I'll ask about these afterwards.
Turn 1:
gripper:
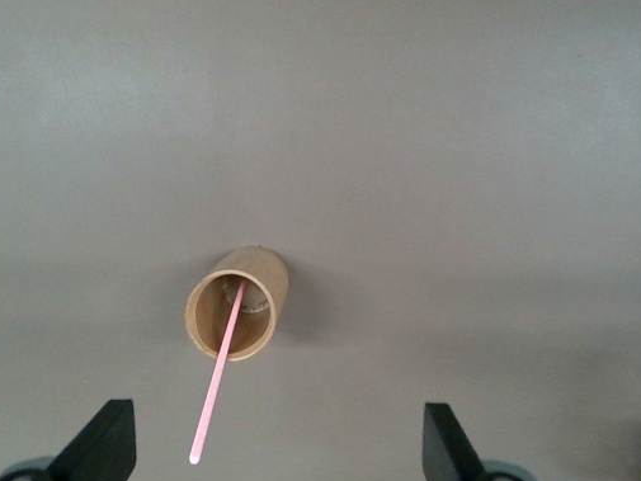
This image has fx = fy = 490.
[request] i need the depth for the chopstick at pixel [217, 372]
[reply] About 402 millimeters.
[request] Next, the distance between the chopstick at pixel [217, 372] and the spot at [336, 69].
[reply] About 320 millimeters.
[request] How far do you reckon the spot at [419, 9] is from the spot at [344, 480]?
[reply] About 528 millimeters.
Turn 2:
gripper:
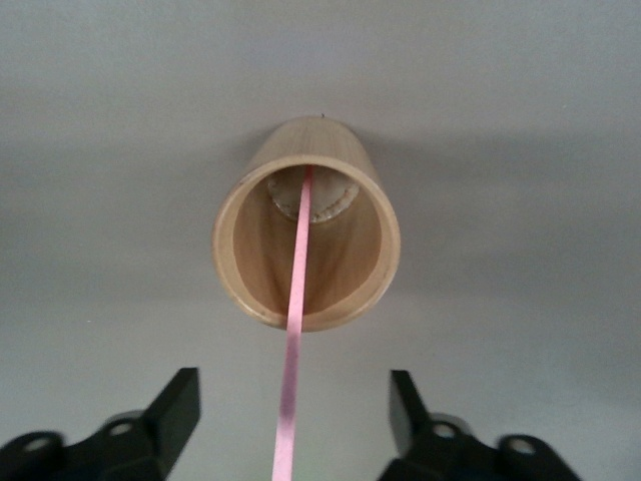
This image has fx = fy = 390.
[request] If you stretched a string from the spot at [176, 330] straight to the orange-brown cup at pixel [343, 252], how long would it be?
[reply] About 192 millimeters.
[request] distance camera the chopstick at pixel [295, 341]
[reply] About 163 millimeters.
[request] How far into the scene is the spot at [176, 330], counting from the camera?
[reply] About 332 millimeters.
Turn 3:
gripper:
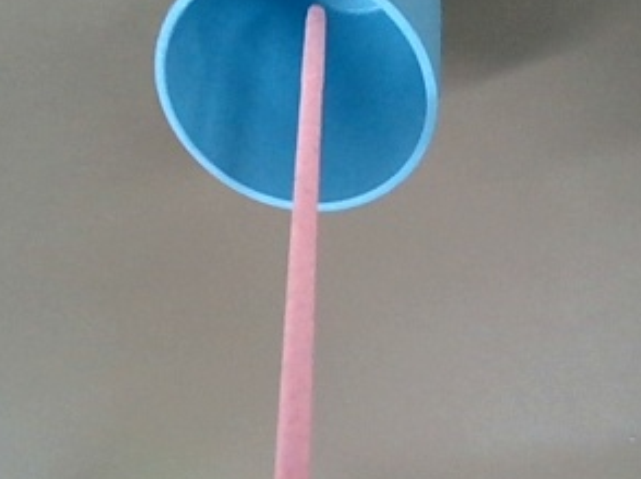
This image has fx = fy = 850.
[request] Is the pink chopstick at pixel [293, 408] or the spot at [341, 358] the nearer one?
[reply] The pink chopstick at pixel [293, 408].
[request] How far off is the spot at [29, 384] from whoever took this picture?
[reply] About 514 millimeters.
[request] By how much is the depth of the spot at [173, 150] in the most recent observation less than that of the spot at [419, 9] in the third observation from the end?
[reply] 113 millimeters.
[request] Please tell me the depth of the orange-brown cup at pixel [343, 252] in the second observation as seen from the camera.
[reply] About 218 millimeters.
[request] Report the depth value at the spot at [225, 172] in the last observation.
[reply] About 250 millimeters.
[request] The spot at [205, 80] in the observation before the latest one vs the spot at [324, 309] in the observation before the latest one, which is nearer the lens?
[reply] The spot at [324, 309] in the observation before the latest one.
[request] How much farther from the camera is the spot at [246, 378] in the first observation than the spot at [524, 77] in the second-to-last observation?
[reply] 313 millimeters.
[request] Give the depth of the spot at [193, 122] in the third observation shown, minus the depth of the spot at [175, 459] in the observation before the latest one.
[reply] 117 millimeters.
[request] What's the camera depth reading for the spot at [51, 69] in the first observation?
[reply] About 513 millimeters.
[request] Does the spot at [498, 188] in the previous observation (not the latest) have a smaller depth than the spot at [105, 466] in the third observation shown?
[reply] Yes.
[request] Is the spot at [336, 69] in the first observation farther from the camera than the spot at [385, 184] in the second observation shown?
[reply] Yes.
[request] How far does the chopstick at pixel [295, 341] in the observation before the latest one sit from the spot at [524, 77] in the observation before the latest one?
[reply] About 222 millimeters.
